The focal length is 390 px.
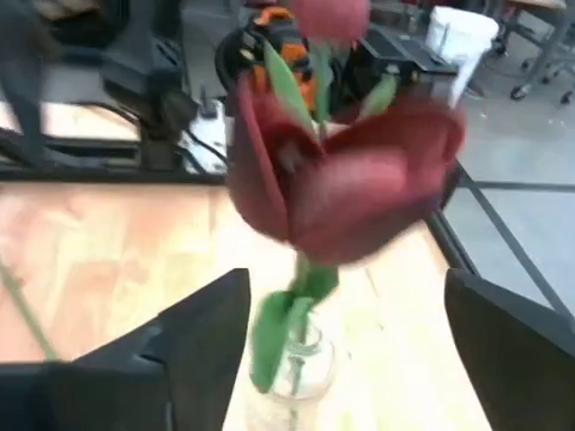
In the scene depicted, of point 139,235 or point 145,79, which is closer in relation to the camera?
point 145,79

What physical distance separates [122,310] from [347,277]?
0.236 m

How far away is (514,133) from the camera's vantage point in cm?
266.4

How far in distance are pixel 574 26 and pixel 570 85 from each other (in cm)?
63.1

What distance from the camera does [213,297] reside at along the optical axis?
84mm

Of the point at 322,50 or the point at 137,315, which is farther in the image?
the point at 137,315

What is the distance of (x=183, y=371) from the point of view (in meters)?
0.064

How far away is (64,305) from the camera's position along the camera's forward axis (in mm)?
373

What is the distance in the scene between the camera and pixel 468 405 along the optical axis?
1.157 feet

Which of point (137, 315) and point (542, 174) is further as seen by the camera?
point (542, 174)

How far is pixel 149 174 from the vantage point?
0.500 m

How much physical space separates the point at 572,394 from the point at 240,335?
68 millimetres

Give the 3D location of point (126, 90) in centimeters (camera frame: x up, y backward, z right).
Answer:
(12.9, -41.0, -16.6)

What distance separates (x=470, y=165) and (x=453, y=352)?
213.4cm

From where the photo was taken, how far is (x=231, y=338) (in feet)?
0.291

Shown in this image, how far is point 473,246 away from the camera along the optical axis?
1783 mm

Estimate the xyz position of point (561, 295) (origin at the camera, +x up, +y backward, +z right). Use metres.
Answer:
(-0.356, -1.637, 1.222)
